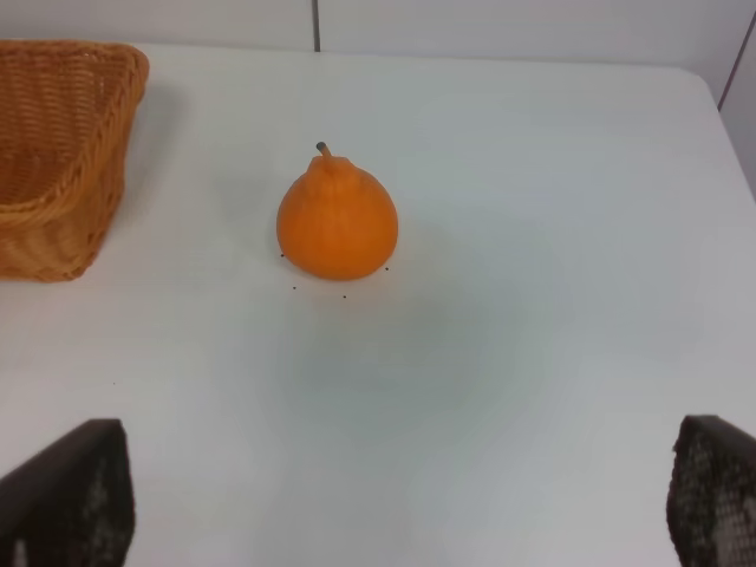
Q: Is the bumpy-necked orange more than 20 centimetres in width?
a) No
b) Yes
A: a
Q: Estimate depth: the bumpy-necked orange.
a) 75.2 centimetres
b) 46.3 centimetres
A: b
